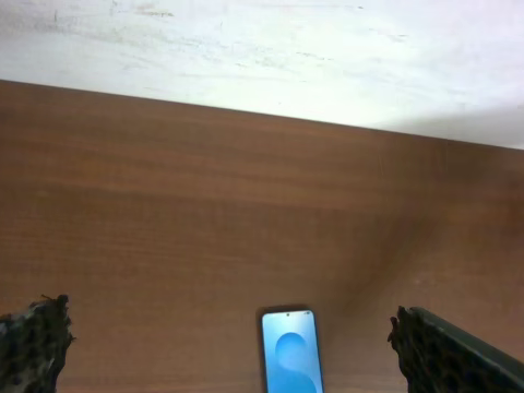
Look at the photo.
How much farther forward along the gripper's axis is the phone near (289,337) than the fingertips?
The phone near (289,337): 26.8 centimeters.
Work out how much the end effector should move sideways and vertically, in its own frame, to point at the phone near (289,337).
The gripper should go 6.8 centimeters right and 30.1 centimeters down.
